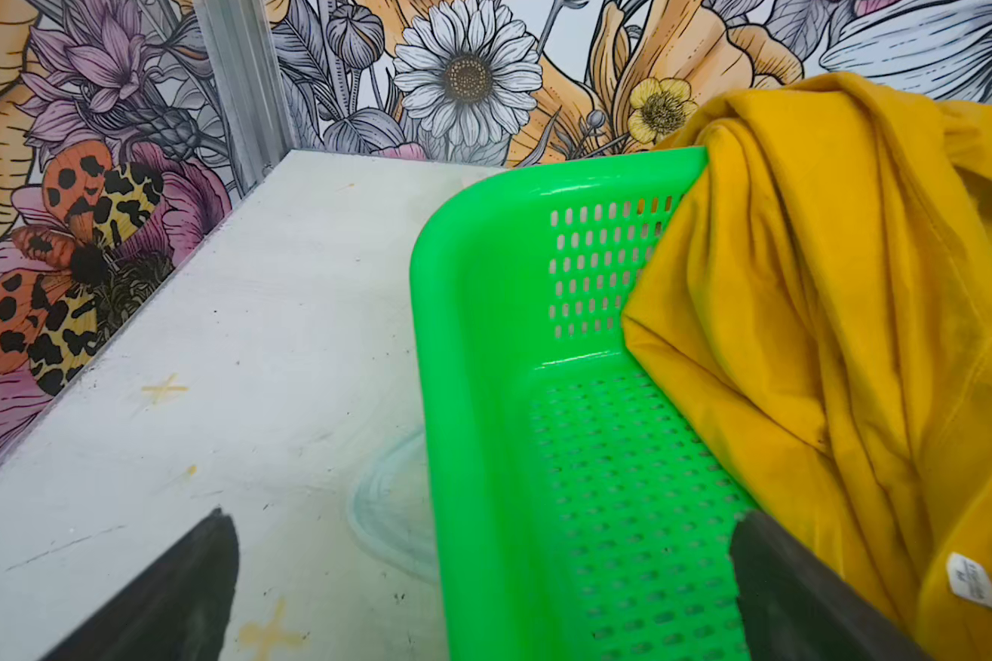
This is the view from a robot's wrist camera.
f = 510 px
Figure out the distance from the fingertips to the cloth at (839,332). Measure in inches. Number only. 7.6
Along the gripper's pointing direction, how far is the fingertip plane from the green basket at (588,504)? Measure in inches. Number only. 3.5
Where is the green basket left-right relative to the gripper fingers, and how far? Measure in inches. Number only. Count right as positive. 1.8
